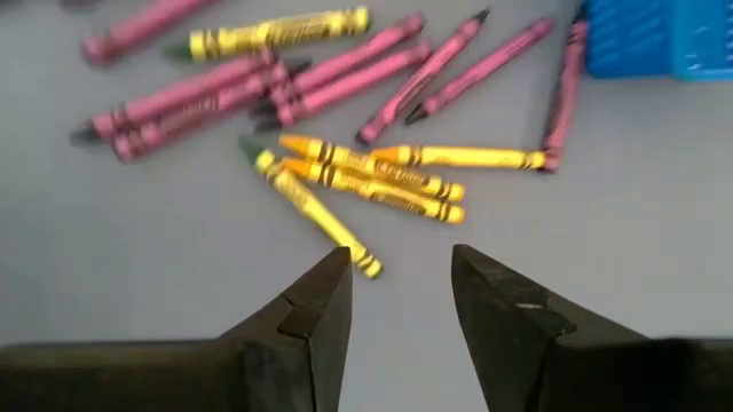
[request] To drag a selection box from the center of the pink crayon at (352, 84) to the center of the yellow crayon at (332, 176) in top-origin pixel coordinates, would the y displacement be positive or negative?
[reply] positive
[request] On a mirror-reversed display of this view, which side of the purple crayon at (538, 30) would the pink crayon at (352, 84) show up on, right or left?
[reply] right
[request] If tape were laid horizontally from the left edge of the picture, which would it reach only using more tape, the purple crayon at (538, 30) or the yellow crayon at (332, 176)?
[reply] the purple crayon
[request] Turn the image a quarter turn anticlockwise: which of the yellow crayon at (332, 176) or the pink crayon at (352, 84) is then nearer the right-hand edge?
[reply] the yellow crayon
